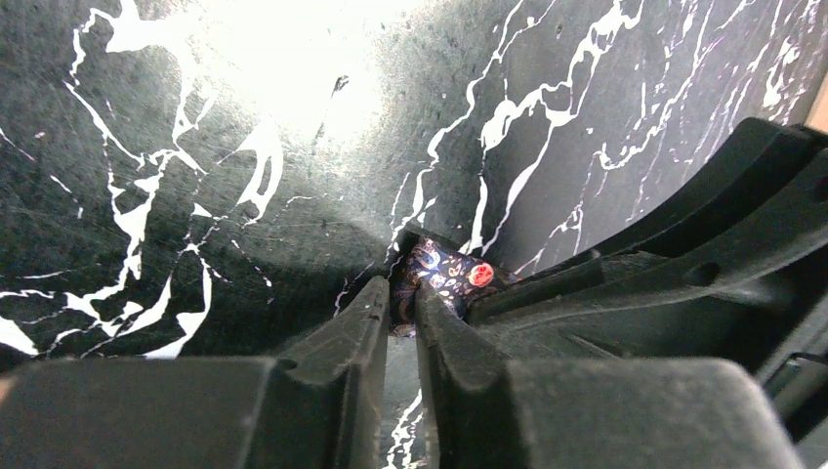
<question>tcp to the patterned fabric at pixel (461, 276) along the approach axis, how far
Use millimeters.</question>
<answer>10 millimetres</answer>
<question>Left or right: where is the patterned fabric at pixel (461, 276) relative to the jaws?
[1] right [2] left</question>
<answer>1</answer>
